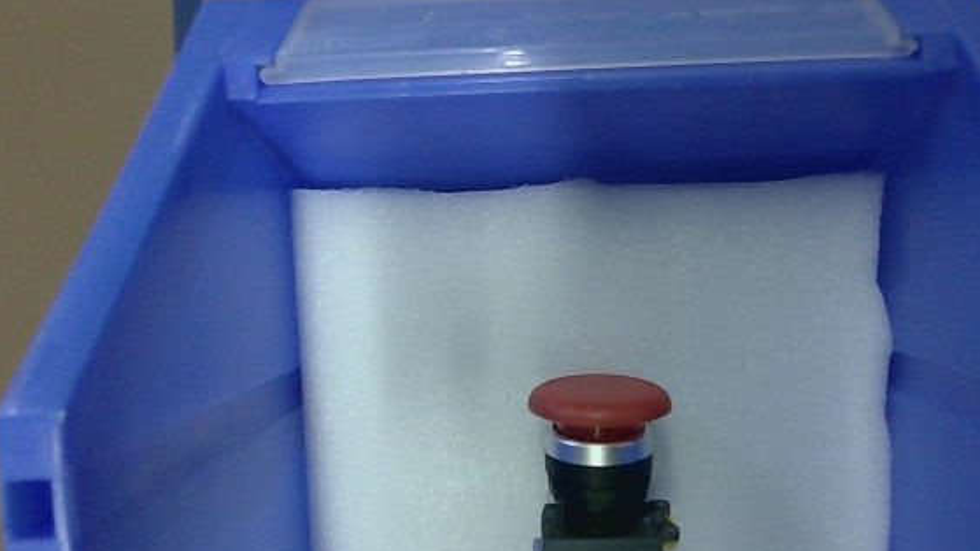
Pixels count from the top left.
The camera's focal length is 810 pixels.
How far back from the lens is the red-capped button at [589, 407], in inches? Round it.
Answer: Along the camera's viewing axis, the red-capped button at [589, 407] is 8 inches out.
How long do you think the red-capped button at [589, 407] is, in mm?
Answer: In the real world, the longest dimension of the red-capped button at [589, 407] is about 37 millimetres.
